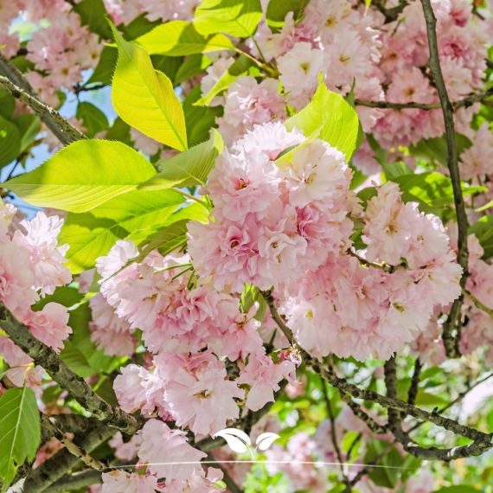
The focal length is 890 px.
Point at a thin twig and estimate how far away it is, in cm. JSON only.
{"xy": [425, 105], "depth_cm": 81.2}
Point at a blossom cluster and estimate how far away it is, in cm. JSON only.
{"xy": [316, 247], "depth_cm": 49.1}
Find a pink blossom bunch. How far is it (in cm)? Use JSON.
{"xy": [374, 289], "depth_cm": 53.4}
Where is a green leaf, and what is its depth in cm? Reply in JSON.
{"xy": [83, 176], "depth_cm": 51.0}
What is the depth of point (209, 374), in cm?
50.4
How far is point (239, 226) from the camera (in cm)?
48.1
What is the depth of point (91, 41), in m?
1.00
